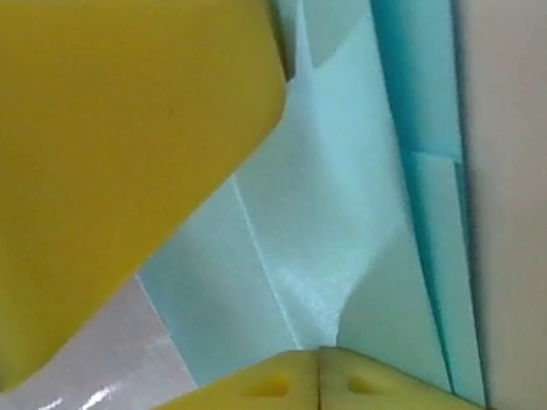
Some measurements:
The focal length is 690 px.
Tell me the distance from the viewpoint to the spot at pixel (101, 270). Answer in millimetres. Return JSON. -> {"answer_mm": 62}
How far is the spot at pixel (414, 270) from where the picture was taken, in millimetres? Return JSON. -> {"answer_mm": 77}
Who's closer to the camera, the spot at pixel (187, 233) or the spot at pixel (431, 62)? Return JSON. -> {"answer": "spot at pixel (431, 62)"}
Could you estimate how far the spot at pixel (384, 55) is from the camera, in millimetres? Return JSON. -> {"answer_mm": 72}
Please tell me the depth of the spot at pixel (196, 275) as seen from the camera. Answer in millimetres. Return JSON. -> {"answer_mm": 118}
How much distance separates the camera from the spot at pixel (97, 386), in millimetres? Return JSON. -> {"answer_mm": 172}
